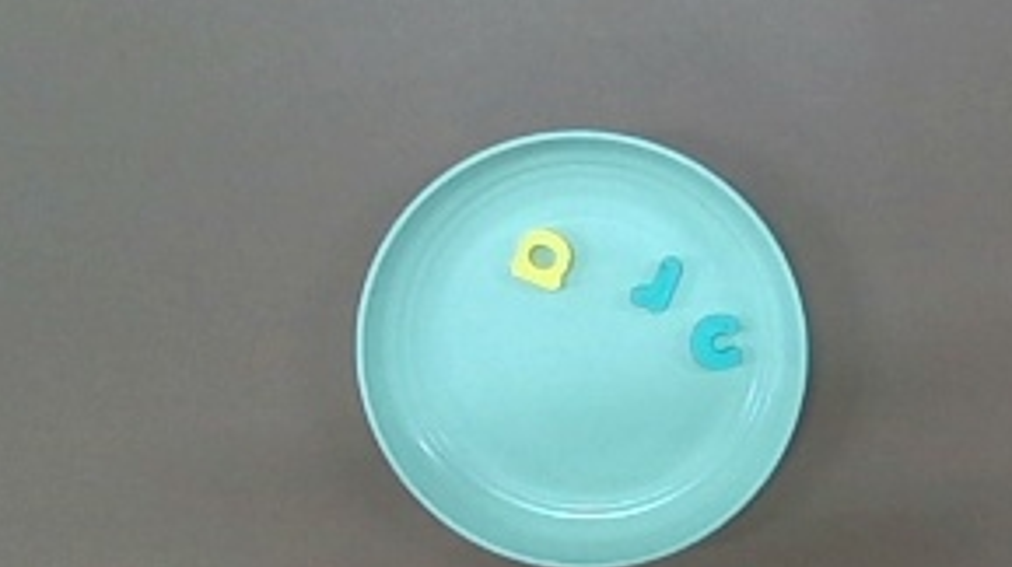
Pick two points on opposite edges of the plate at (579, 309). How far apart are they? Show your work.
Physical size ≈ 19.7 cm
Edges: (358, 350), (807, 350)
Apparent size = 807 - 358 = 449 px
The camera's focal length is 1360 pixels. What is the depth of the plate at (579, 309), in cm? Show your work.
Distance from the camera = focal length × physical size / apparent size = 1360 × 19.7 / 449 = 59.7 cm
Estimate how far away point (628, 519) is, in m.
0.629
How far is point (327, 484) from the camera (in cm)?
63.3
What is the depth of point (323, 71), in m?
0.592
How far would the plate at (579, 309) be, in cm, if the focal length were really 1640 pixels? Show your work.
Distance from the camera = focal length × physical size / apparent size = 1640 × 19.7 / 449 = 72.0 cm
